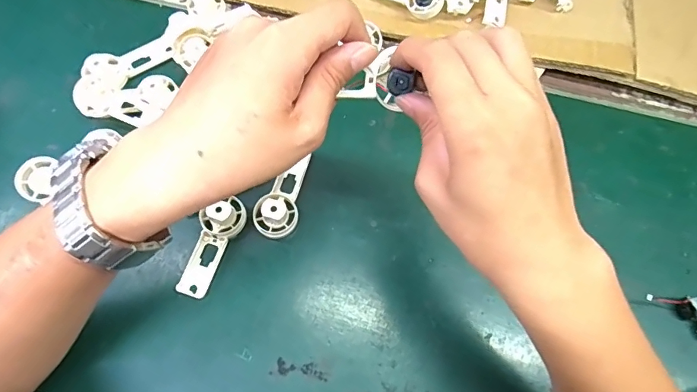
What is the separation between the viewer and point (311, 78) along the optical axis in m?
0.243

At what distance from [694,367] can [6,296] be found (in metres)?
0.527

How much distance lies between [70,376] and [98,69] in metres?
0.281

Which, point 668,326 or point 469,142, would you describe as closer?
point 469,142

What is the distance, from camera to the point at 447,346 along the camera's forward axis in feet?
1.229

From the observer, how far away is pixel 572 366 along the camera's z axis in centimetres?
22.6

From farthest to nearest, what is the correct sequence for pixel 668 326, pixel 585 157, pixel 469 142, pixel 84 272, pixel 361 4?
pixel 361 4 → pixel 585 157 → pixel 668 326 → pixel 84 272 → pixel 469 142

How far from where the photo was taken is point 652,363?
0.241m

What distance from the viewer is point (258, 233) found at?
40.1 centimetres

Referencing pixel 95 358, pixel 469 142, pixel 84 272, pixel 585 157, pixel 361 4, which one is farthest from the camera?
pixel 361 4

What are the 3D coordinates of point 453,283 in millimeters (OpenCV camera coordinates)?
(94, 78, 394)

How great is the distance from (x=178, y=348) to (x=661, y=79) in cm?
53.0

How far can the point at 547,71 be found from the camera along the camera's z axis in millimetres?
476

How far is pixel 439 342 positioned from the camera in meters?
0.376

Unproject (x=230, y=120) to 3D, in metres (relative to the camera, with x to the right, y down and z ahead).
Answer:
(-0.058, -0.037, 0.215)

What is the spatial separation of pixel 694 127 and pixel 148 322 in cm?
58.1

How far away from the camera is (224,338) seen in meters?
0.372

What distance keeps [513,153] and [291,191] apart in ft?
0.810

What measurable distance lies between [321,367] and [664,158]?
1.320ft

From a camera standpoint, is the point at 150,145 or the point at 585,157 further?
the point at 585,157

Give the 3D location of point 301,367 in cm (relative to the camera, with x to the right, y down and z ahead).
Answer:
(-3.9, 14.3, 36.6)

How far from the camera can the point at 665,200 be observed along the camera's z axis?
0.434m
